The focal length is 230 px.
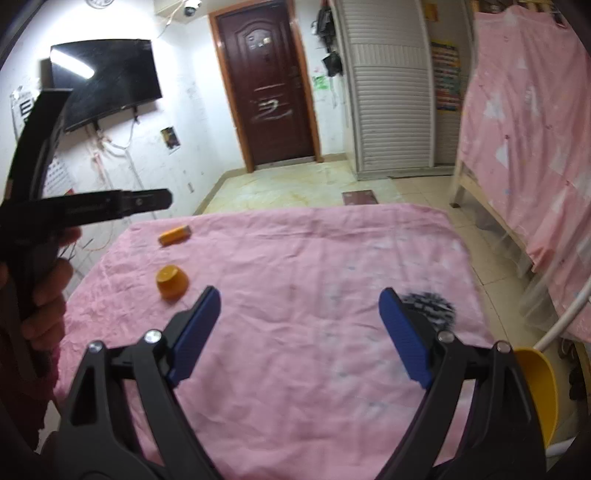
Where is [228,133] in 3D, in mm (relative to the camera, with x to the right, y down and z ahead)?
(-821, -1156, 2367)

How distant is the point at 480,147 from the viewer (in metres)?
1.010

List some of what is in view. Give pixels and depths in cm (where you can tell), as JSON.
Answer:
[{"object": "spool", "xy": [176, 235], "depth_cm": 31.3}, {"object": "yellow bin", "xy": [539, 388]}, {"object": "scrap", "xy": [432, 307], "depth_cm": 16.3}, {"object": "cap", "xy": [172, 281], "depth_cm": 22.3}]

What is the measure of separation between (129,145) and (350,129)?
1736mm

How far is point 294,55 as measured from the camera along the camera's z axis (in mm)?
1912

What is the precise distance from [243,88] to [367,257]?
8.467 ft

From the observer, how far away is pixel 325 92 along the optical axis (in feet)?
6.734

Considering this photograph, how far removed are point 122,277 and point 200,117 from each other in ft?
7.755

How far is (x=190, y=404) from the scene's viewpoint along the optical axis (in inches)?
5.00

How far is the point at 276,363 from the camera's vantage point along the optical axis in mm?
155

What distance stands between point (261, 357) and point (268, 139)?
2.622 meters

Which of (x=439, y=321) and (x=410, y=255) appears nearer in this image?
(x=439, y=321)

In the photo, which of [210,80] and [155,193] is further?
[210,80]

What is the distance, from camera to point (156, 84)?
1.198 meters

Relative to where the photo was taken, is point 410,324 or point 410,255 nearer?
point 410,324

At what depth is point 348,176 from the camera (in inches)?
84.12

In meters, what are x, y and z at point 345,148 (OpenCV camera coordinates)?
(0.504, -0.924, 2.330)

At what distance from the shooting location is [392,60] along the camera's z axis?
1322mm
